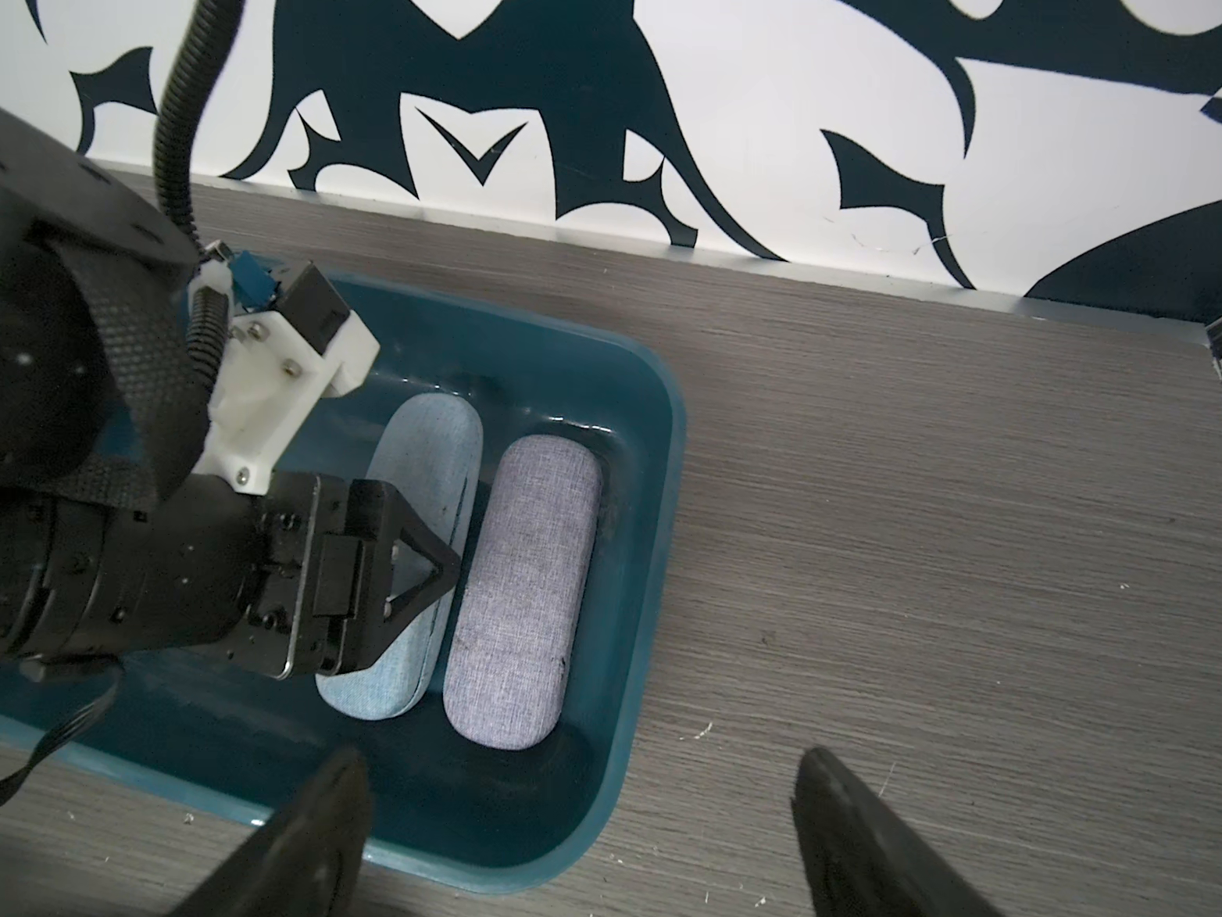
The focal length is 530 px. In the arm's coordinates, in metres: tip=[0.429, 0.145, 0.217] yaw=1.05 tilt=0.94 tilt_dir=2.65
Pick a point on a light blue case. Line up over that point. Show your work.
Light blue case: pixel (426, 457)
Spot straight below the gripper: (603, 769)
Gap right in the picture ≈ -0.094 m
Gap up in the picture ≈ 0.136 m
Picture right, in the arm's axes = (cos(yaw), sin(yaw)) = (cos(1.05), sin(1.05)) = (0.498, 0.867)
Picture up, in the arm's axes = (-sin(yaw), cos(yaw)) = (-0.867, 0.498)
Move = gap right * picture right + gap up * picture up = -0.094 * (0.498, 0.867) + 0.136 * (-0.867, 0.498) = (-0.165, -0.014) m
New position = tip + move = (0.429, 0.145) + (-0.165, -0.014) = (0.264, 0.131) m
Length of the move = sqrt((-0.165)^2 + (-0.014)^2) = 0.166 m
Lined up before the move (within 0.02 m)? 0.166 >= 0.02, so no
